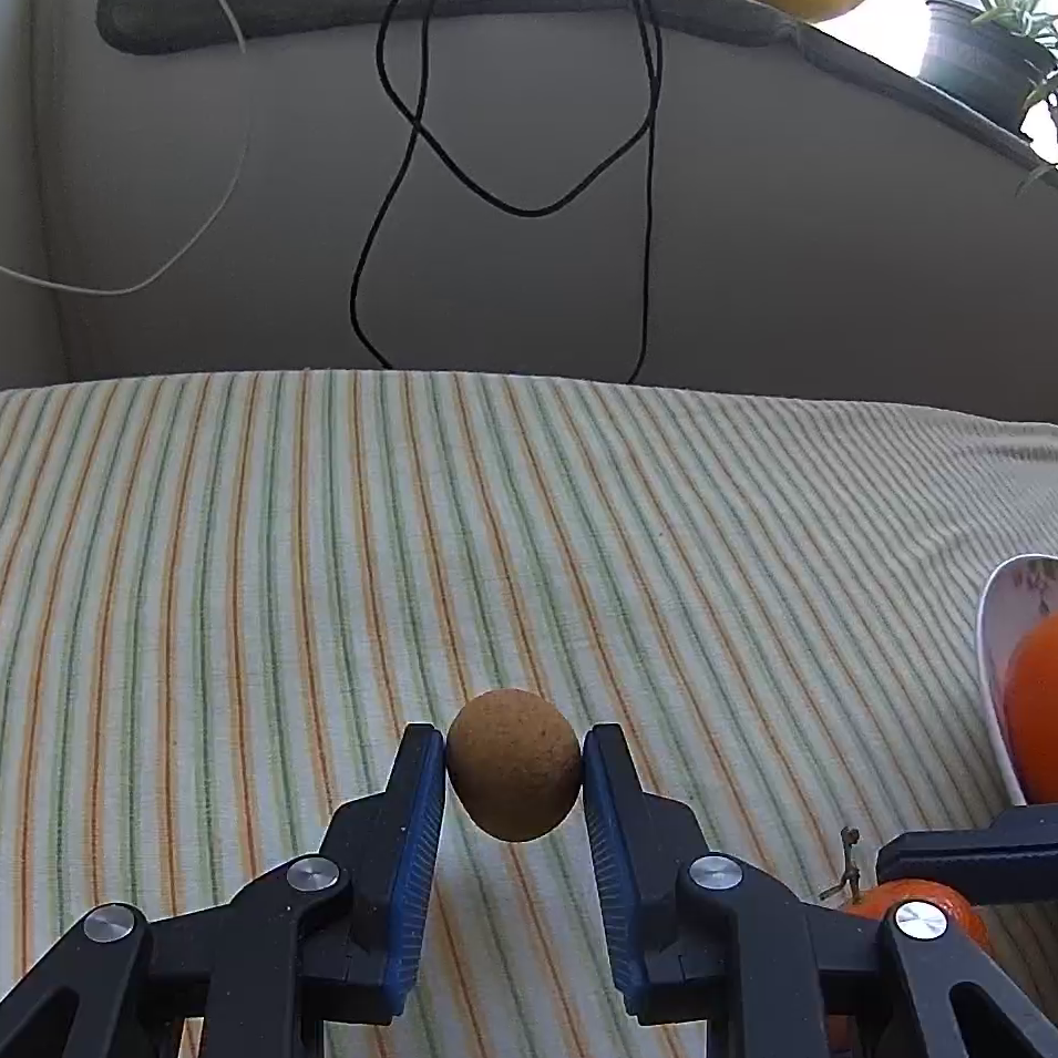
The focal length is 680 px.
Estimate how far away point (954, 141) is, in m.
0.38
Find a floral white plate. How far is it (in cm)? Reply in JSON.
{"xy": [1028, 586], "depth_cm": 19.0}
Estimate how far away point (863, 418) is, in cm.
29.3
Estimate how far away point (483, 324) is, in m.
0.44
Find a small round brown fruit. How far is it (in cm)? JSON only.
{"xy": [512, 746], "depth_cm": 11.0}
